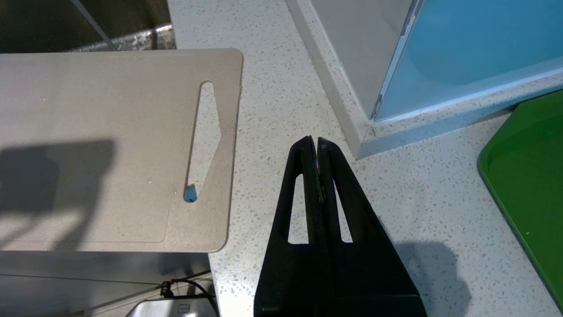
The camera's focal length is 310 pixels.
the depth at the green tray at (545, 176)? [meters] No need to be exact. 0.32
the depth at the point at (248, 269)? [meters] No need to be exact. 0.30
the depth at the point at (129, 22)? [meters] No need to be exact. 0.68
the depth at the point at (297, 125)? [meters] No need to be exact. 0.36
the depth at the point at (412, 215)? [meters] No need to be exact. 0.31
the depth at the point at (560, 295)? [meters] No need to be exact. 0.27
